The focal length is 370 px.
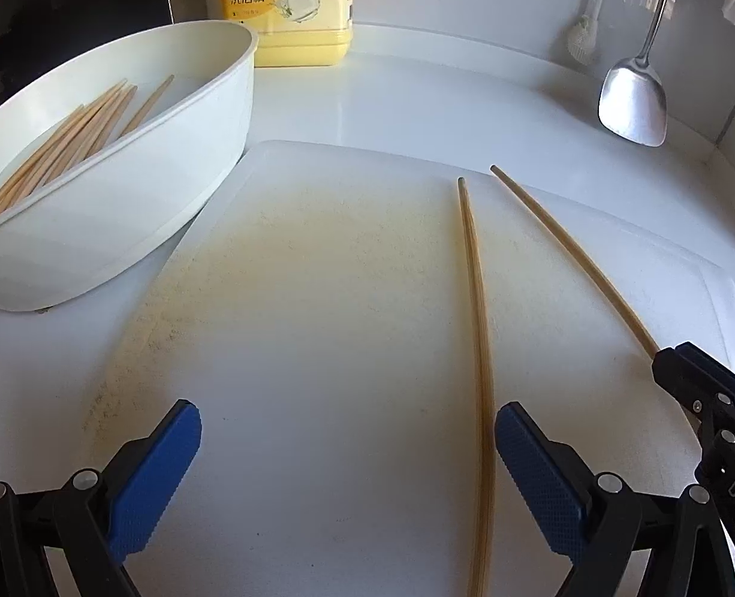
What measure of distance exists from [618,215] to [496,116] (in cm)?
14.1

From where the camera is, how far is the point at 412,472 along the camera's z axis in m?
0.12

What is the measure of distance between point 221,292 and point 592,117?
1.413 ft

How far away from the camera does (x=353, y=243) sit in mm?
174

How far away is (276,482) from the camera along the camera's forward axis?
111 millimetres

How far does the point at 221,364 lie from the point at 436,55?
0.41 metres

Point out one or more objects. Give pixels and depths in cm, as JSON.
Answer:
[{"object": "white oval basin", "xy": [108, 211], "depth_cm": 12.6}, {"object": "white brush", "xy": [585, 32], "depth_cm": 28.2}, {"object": "white cutting board", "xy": [324, 319], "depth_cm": 14.9}, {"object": "metal spatula", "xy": [633, 98], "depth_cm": 27.2}]

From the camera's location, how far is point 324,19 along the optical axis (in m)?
0.29

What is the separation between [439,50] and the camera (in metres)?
0.35

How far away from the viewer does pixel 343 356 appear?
0.14 metres

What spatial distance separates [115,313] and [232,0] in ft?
1.08

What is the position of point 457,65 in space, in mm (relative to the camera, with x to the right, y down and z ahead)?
(110, -276, 364)

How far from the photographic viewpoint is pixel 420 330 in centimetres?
14.9

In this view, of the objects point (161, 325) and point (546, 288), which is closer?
point (161, 325)

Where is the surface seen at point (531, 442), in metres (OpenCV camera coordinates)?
(0.044, 0.038, 0.085)

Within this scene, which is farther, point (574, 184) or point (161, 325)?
point (574, 184)

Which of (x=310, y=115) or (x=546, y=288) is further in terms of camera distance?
(x=310, y=115)

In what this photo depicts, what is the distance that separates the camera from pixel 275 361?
0.14m
